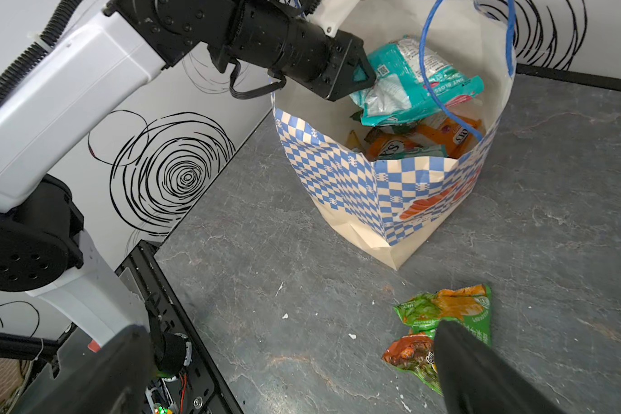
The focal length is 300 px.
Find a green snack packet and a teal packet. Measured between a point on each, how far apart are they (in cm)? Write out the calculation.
Green snack packet: at (465, 305), depth ≈ 36.3 cm
Teal packet: at (398, 102), depth ≈ 36.0 cm
Difference across the image ≈ 24.2 cm
Depth difference = 36.3 - 36.0 = 0.3 cm
Distance = √(difference across the image² + depth difference²) = √(24.2² + 0.3²) = 24.2 cm
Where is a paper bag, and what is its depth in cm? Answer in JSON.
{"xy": [383, 202], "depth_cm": 31.6}
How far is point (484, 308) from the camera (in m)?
0.366
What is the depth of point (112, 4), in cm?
21.3
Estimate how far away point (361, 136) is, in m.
0.586
